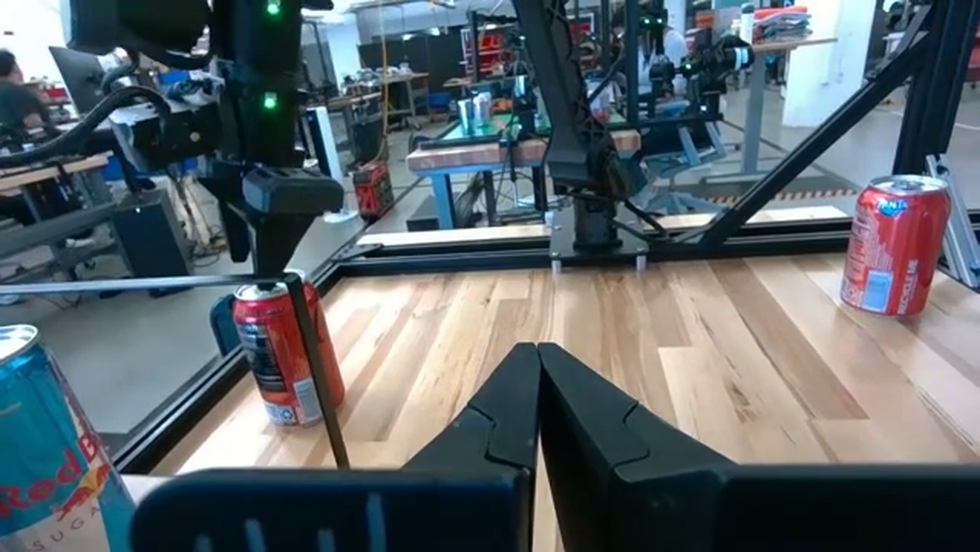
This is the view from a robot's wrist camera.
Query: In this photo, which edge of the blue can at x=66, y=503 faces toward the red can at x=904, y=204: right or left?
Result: Right
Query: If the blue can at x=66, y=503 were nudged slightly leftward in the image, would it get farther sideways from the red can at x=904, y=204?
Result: Yes
